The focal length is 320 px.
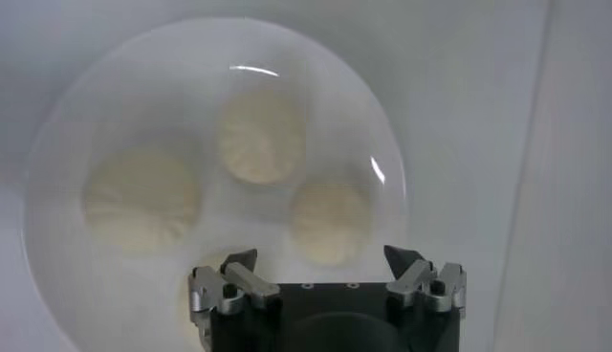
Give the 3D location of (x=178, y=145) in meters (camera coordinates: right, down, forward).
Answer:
(-0.107, -0.030, 0.258)

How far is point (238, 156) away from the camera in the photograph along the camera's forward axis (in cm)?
27.7

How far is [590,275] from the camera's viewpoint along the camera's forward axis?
0.333 meters

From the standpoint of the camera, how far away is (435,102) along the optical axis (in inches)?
14.03

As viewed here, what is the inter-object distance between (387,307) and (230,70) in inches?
8.56

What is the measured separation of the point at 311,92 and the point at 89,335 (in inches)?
10.59

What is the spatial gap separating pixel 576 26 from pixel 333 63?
0.343m

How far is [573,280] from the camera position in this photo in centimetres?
34.5

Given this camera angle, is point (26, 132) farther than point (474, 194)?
No

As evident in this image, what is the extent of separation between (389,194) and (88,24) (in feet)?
0.969

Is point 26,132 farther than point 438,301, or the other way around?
point 26,132

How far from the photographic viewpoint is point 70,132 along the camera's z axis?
0.223 meters

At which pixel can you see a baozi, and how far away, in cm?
[329,222], 31.1 cm

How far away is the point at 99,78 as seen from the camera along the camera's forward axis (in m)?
0.227

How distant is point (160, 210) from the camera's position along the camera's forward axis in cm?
25.5

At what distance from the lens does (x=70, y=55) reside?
234mm

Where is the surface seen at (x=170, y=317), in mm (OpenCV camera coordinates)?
(-116, 114, 263)

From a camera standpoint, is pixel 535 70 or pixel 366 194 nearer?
pixel 366 194
